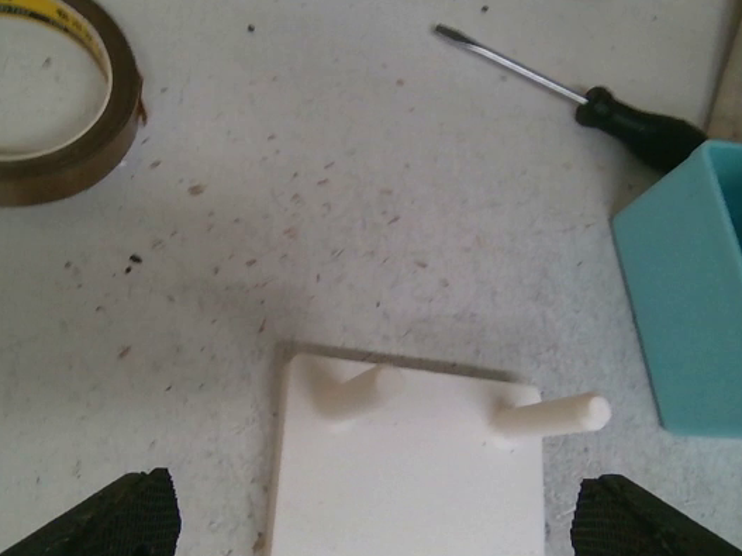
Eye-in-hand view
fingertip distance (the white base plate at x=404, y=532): 13.3 cm
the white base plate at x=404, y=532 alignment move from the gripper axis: 0.9 cm right; 10.0 cm down
